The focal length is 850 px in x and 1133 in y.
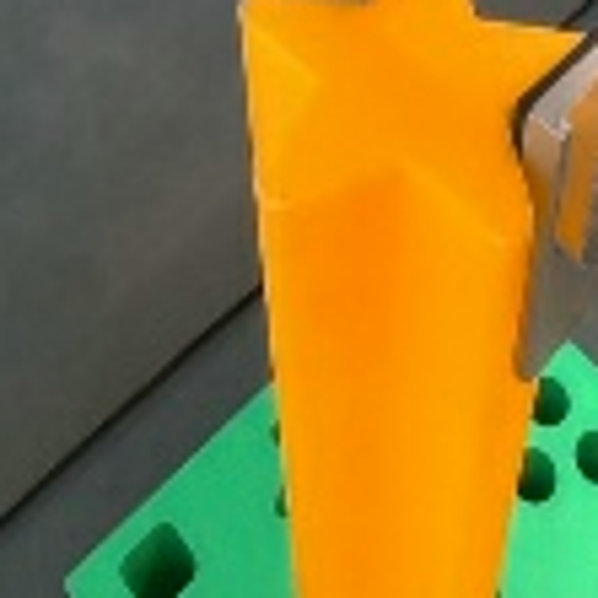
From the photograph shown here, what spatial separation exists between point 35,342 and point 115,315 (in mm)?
41

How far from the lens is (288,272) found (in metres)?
0.12

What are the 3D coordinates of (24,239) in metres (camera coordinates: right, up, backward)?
(-0.132, 0.020, -0.429)

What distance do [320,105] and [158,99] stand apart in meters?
0.35

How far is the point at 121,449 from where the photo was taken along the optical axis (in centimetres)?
44.8

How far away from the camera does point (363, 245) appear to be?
120 mm

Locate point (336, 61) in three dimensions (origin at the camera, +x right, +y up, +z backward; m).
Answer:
(0.006, 0.026, -0.126)

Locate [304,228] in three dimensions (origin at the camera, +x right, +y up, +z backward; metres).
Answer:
(0.001, 0.007, -0.115)

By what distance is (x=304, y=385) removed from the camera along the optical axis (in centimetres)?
13.3

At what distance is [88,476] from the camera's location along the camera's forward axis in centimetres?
44.1

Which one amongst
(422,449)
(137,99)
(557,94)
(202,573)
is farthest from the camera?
(137,99)

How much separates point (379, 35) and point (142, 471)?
33.8 cm

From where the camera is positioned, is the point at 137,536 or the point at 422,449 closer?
the point at 422,449

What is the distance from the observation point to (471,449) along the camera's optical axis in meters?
0.13

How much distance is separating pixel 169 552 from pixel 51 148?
0.535ft

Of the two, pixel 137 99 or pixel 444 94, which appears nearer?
pixel 444 94

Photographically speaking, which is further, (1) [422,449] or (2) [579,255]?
(1) [422,449]

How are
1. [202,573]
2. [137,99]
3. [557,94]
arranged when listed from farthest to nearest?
[137,99]
[202,573]
[557,94]

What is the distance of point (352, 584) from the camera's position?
0.558 feet

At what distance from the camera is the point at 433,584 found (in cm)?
16.3

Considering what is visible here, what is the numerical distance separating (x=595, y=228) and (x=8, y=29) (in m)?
0.38

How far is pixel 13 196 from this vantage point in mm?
428

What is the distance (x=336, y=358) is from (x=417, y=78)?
0.03 meters
